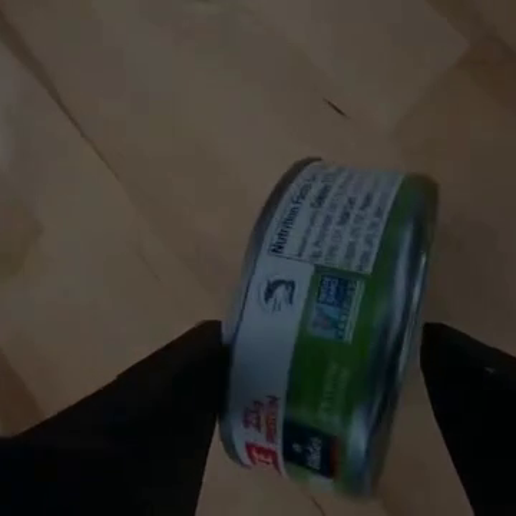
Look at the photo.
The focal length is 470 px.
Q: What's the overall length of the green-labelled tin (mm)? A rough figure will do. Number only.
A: 65
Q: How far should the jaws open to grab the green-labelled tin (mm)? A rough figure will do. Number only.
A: 34
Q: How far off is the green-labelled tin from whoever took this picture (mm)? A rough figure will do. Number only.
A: 85
